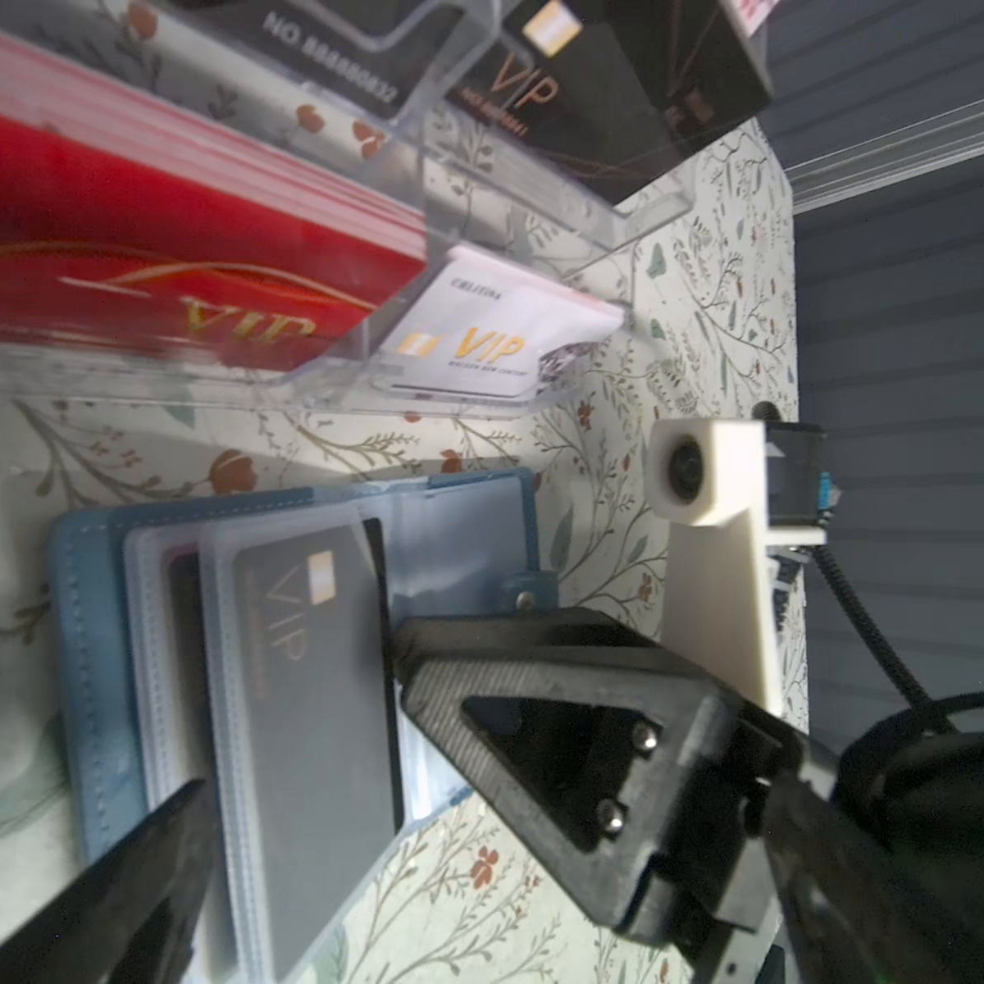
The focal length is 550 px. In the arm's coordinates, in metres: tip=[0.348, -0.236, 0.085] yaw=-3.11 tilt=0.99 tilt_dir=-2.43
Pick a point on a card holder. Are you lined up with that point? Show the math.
Card holder: at (83, 665)
Going straight down, the gripper lands at: (306, 743)
Error right in the image ≈ -0.042 m
Error up in the image ≈ 0.021 m
Image right, in the arm's axes = (cos(yaw), sin(yaw)) = (cos(-3.11), sin(-3.11)) = (-1.000, -0.032)
Image up, in the arm's axes = (-sin(yaw), cos(yaw)) = (0.032, -1.000)
Move = error right × image right + error up × image up = -0.042 × (-1.000, -0.032) + 0.021 × (0.032, -1.000) = (0.043, -0.020) m
Goal = tip + move = (0.348, -0.236) + (0.043, -0.020) = (0.391, -0.256) m
Distance to move = √(0.043² + (-0.020)²) = 0.047 m
Lined up (within 0.02 m)? 0.047 ≥ 0.02, so no
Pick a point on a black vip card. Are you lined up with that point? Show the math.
Black vip card: at (309, 725)
Going straight down, the gripper lands at: (306, 743)
Error right in the image ≈ 0.001 m
Error up in the image ≈ 0.003 m
Image right, in the arm's axes = (cos(yaw), sin(yaw)) = (cos(-3.11), sin(-3.11)) = (-1.000, -0.032)
Image up, in the arm's axes = (-sin(yaw), cos(yaw)) = (0.032, -1.000)
Move = error right × image right + error up × image up = 0.001 × (-1.000, -0.032) + 0.003 × (0.032, -1.000) = (-0.001, -0.003) m
Goal = tip + move = (0.348, -0.236) + (-0.001, -0.003) = (0.347, -0.239) m
Distance to move = √((-0.001)² + (-0.003)²) = 0.003 m
Lined up (within 0.02 m)? 0.003 < 0.02, so yes
